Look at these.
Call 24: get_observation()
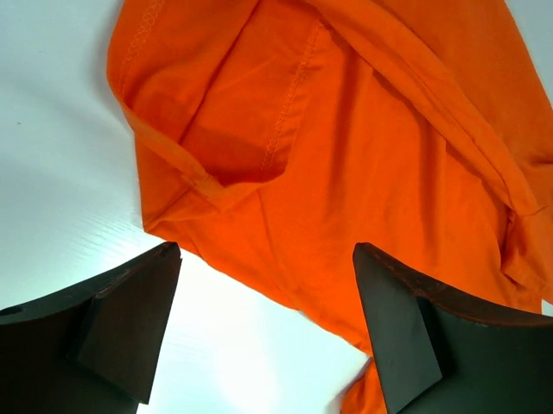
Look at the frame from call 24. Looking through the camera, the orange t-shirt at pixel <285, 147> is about 236 mm away.
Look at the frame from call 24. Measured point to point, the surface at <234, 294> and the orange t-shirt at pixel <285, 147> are 125 mm apart.
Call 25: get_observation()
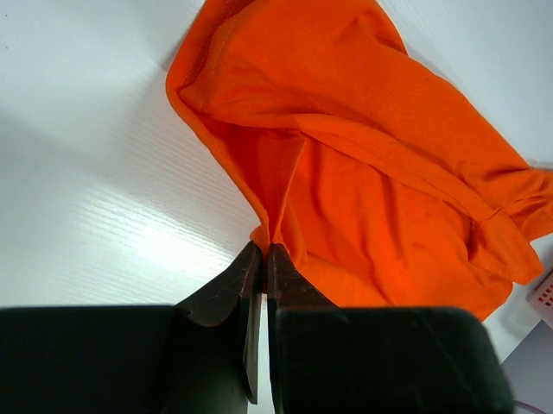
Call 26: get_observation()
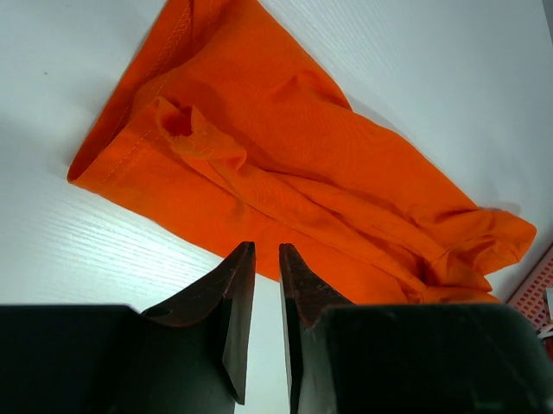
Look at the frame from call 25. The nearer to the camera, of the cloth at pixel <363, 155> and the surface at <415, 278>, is the cloth at pixel <363, 155>.
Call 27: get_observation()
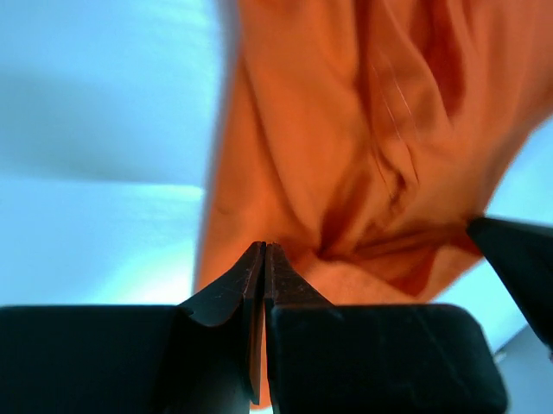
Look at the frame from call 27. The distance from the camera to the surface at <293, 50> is 123 mm.
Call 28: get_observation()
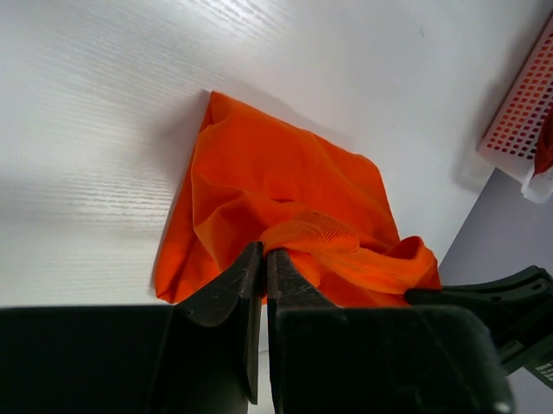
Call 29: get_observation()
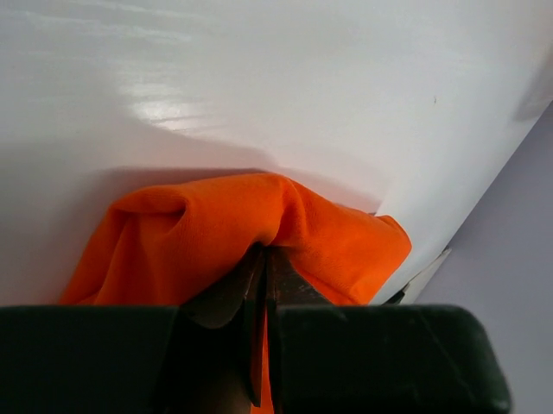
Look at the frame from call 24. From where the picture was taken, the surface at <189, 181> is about 197 mm away.
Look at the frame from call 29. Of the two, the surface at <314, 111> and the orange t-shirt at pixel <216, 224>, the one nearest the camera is the orange t-shirt at pixel <216, 224>.
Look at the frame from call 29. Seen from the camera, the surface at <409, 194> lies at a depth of 277 mm.
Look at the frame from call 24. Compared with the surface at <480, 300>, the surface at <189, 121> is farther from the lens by 124 mm.
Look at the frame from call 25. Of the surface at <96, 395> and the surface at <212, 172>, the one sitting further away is the surface at <212, 172>.
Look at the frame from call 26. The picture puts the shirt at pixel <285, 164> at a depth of 278 mm.
